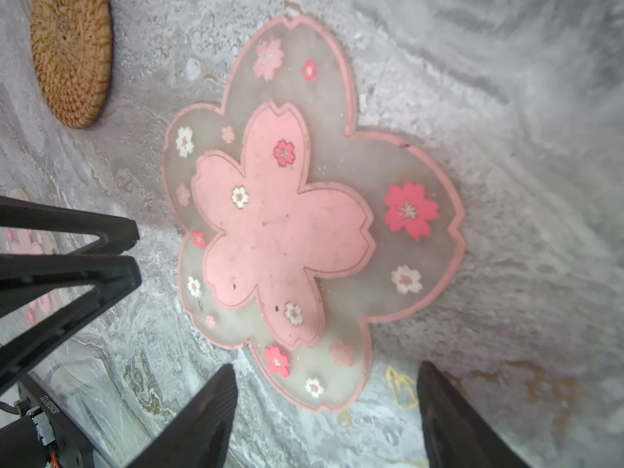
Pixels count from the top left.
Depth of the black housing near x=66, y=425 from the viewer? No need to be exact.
~32 cm
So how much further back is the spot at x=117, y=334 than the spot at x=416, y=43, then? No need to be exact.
~14 cm
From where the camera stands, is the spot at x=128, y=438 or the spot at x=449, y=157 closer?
The spot at x=449, y=157
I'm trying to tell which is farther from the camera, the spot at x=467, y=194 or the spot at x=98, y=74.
The spot at x=98, y=74
